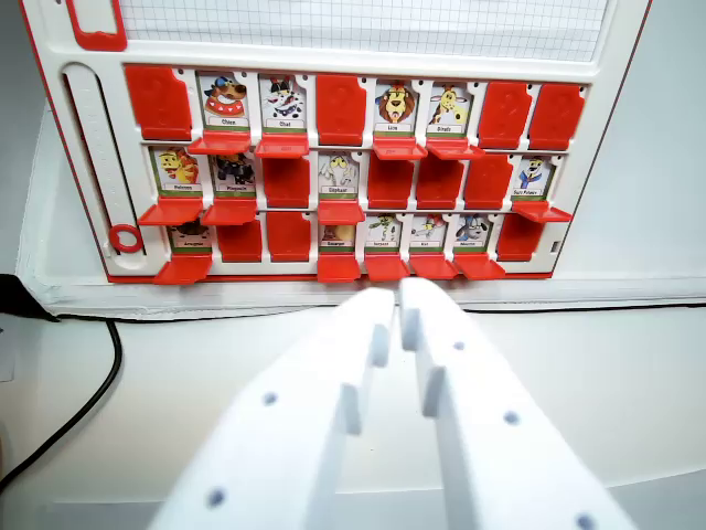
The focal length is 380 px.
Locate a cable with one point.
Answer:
(102, 392)

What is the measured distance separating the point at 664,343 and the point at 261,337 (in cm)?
31.2

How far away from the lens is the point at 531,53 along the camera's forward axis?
0.684ft

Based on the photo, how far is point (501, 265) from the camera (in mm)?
280

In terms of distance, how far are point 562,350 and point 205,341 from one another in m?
0.263

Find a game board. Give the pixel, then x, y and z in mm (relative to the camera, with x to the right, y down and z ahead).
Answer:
(331,166), at (-14, -52, 235)

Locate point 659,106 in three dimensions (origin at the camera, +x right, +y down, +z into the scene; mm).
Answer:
(271, -129, 339)

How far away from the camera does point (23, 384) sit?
0.249m

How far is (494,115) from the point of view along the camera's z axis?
223 millimetres

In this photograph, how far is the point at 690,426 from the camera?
0.281m

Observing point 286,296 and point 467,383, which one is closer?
point 467,383

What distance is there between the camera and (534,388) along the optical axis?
0.917 ft

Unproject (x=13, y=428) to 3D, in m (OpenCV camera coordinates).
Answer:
(-0.218, 0.114, 0.240)

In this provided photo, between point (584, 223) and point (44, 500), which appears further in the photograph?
point (584, 223)

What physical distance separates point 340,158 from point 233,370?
0.531ft

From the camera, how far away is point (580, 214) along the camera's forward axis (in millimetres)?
313

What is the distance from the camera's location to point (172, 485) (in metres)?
0.239

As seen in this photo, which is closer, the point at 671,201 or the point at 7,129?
the point at 7,129

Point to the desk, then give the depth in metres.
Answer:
(618, 364), 0.292 metres

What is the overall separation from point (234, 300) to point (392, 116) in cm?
16.4
